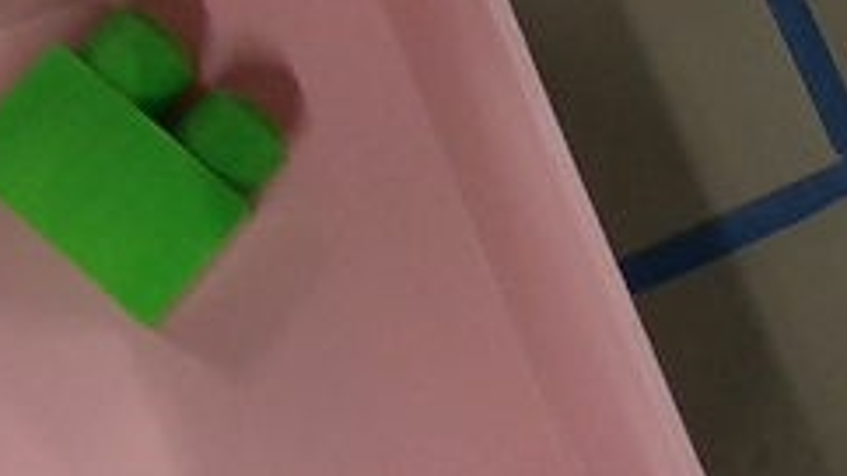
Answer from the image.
Can I get the width of the green brick at pixel x=64, y=148? -> ~1.4 in
